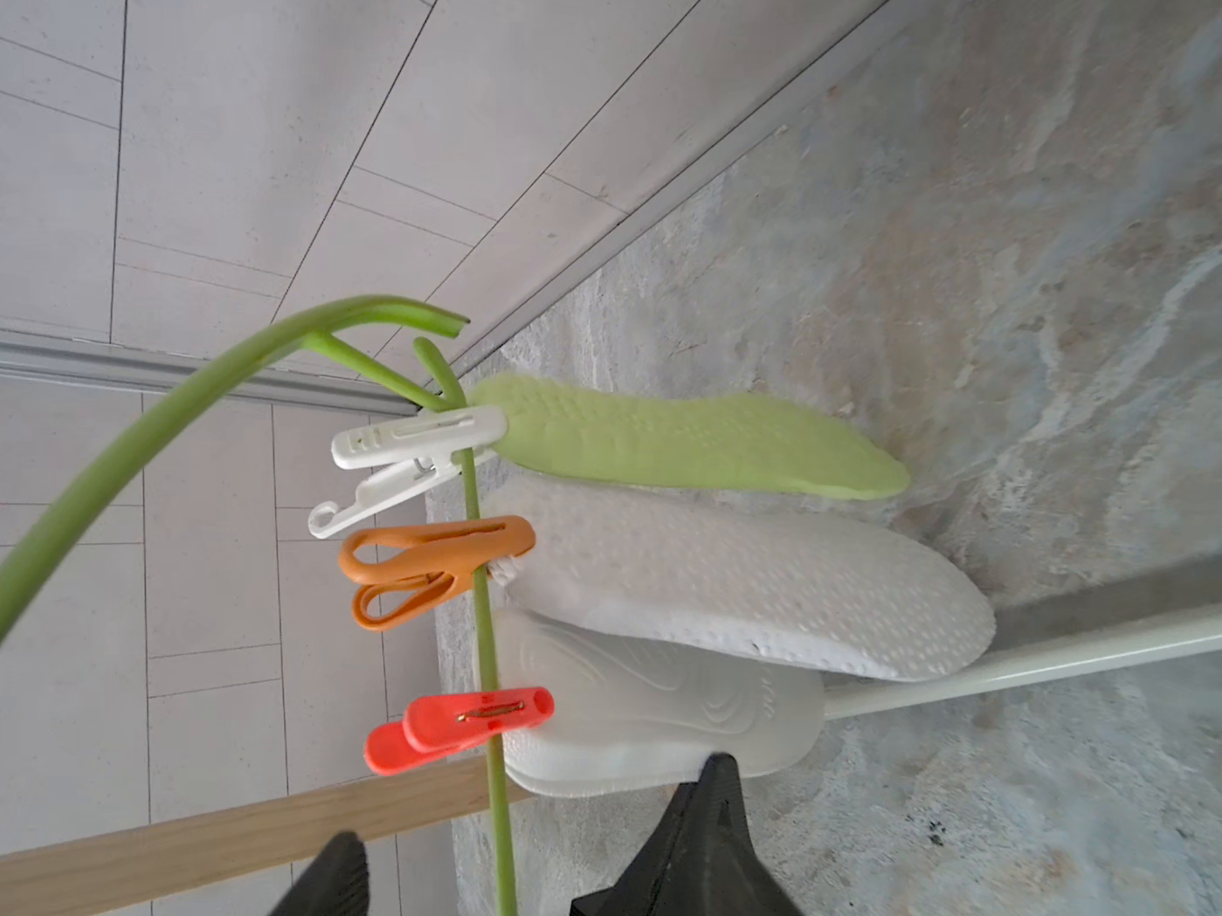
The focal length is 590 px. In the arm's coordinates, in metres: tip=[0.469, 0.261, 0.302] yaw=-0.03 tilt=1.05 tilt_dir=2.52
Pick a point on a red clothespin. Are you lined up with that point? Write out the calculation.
Red clothespin: pixel (444, 724)
Spot straight below the gripper: (1055, 668)
Gap right in the picture ~ -0.060 m
Gap up in the picture ~ 0.003 m
Picture right, in the arm's axes = (cos(yaw), sin(yaw)) = (cos(-0.03), sin(-0.03)) = (1.000, -0.030)
Picture up, in the arm's axes = (-sin(yaw), cos(yaw)) = (0.030, 1.000)
Move = gap right * picture right + gap up * picture up = -0.060 * (1.000, -0.030) + 0.003 * (0.030, 1.000) = (-0.060, 0.005) m
Target = tip + move = (0.469, 0.261) + (-0.060, 0.005) = (0.409, 0.266) m
Length of the move = sqrt((-0.060)**2 + 0.005**2) = 0.060 m
Lined up (within 0.02 m)? 0.060 >= 0.02, so no
